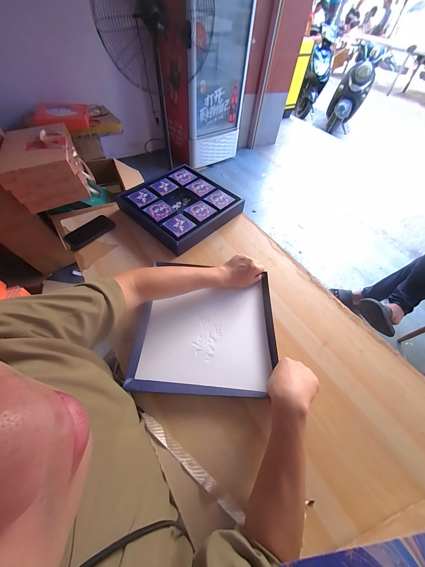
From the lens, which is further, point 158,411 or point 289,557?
point 158,411

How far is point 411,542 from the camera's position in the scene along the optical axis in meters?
0.286

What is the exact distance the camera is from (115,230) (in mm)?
759

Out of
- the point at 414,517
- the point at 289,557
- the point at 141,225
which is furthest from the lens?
the point at 141,225

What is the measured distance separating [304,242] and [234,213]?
1369 mm

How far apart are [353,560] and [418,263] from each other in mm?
1260

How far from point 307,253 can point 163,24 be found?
5.844 feet

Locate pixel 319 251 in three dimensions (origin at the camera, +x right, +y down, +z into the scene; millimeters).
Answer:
(973, -293, 1933)

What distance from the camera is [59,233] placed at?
132.8 centimetres

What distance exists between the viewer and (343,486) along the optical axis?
40.5cm

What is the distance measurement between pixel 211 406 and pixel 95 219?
0.711 meters

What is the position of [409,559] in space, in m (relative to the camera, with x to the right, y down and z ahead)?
(0.255, 0.358, 0.276)

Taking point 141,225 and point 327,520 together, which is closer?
point 327,520

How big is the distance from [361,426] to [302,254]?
5.272ft

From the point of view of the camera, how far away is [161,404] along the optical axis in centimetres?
46.5

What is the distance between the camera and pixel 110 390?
14.26 inches

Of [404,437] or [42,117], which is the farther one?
[42,117]

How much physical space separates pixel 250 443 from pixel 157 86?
2063mm

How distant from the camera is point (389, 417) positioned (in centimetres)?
47.8

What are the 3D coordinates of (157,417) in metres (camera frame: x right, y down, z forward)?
(-0.117, 0.283, 0.451)

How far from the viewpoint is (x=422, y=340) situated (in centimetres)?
150.2

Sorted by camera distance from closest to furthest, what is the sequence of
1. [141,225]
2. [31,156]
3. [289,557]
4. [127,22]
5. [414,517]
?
[289,557] < [414,517] < [141,225] < [31,156] < [127,22]

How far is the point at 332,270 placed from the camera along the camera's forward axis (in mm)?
1818
